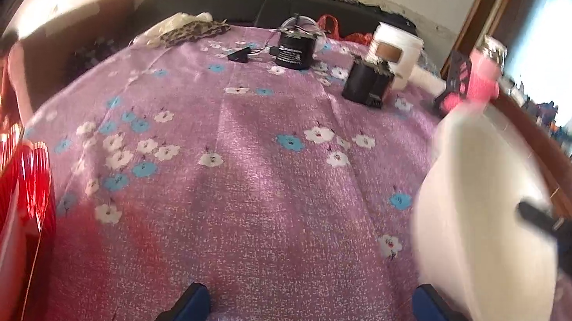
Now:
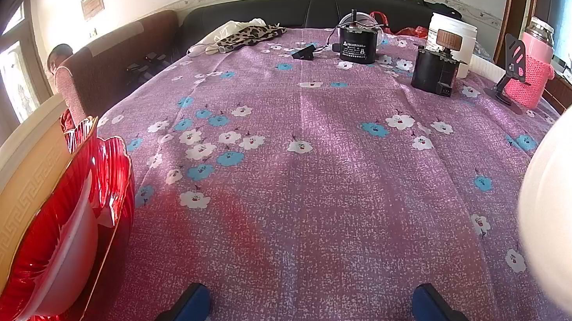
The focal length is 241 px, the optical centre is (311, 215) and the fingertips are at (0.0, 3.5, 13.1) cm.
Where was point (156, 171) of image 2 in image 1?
[78, 178]
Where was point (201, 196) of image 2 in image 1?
[114, 210]
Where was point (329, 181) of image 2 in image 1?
[234, 198]
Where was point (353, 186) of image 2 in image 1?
[257, 205]
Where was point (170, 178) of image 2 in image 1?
[89, 189]
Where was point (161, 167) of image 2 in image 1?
[83, 174]
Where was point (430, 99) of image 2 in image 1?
[357, 111]
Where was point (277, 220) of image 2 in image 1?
[179, 238]
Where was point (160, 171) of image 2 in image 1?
[82, 178]
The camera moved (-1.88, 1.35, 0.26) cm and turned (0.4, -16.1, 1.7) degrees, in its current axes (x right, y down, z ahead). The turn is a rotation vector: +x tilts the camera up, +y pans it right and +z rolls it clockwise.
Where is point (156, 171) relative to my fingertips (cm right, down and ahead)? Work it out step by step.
Same point in image 1: (78, 178)
Lens distortion: too large to triangulate
Depth ≈ 16.7 cm
Right of the camera ≈ -12.9 cm
Down from the camera ≈ -3.6 cm
Offset = (right, down, depth) - fingertips = (-12.9, -3.6, 16.7) - (0.0, 3.5, 13.1) = (-12.9, -7.1, 3.6) cm
Is that point where the fingertips would close? no
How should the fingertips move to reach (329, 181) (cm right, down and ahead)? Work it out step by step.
Same point in image 1: (234, 198)
Lens distortion: too large to triangulate
Depth ≈ 15.7 cm
Right of the camera = (x - centre x) × depth / focal length = (329 - 311) × 15.7 / 241 = 1.2 cm
Down from the camera = (y - centre y) × depth / focal length = (181 - 215) × 15.7 / 241 = -2.2 cm
Offset = (right, down, depth) - fingertips = (1.2, -2.2, 15.7) - (0.0, 3.5, 13.1) = (1.2, -5.7, 2.6) cm
Is that point where the fingertips would close? no
